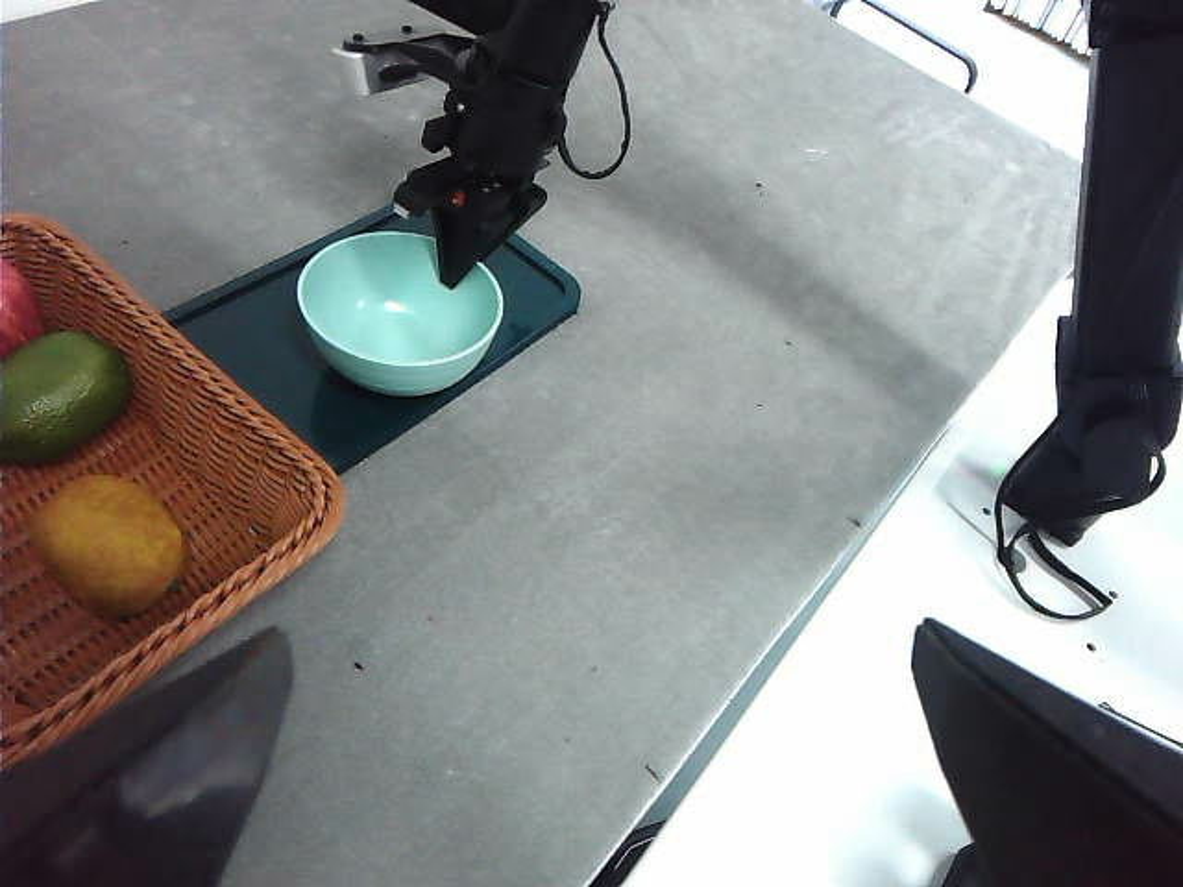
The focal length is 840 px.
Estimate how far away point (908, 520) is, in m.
0.561
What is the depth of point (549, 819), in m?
0.404
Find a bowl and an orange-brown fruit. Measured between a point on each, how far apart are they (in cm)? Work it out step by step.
Bowl: pixel (398, 311), depth ≈ 56.6 cm
Orange-brown fruit: pixel (108, 542), depth ≈ 38.6 cm
Difference in the image plane ≈ 16.1 cm
Depth difference = 56.6 − 38.6 = 18.0 cm
Straight-line distance = √(difference in the image plane² + depth difference²) = √(16.1² + 18.0²) = 24.1 cm
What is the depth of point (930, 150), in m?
0.866
